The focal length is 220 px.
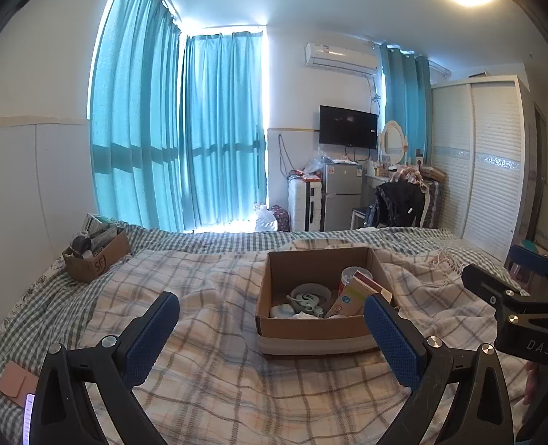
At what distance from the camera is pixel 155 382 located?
19.3 cm

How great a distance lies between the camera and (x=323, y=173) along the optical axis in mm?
2161

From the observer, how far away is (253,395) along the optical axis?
9.52 inches

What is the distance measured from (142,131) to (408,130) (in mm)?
2903

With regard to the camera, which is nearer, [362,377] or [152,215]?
[362,377]

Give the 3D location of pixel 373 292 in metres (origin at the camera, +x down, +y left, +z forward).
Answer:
(0.103, -0.149, 0.301)

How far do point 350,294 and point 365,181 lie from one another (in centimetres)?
230.3

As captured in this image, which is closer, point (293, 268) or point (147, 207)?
point (293, 268)

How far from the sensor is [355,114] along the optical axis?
2225mm

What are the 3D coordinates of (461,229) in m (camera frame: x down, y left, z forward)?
(0.059, -2.258, 1.999)

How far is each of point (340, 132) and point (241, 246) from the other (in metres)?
2.10

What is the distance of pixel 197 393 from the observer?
0.661 ft

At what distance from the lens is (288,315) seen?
0.39 metres

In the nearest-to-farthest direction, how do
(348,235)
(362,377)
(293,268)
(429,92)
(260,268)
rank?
(362,377) → (293,268) → (260,268) → (348,235) → (429,92)

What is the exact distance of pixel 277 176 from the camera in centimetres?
245.4

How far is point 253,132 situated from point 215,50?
45.51 inches

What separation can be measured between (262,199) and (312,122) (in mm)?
1058

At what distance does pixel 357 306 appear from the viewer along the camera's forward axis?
31.7 cm

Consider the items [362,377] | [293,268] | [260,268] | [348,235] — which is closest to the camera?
[362,377]

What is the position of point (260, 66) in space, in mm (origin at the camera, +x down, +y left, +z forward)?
(-1795, 148, 2114)

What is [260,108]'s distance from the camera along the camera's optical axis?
2.29m

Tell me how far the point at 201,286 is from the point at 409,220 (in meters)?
1.51

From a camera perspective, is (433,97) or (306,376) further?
(433,97)
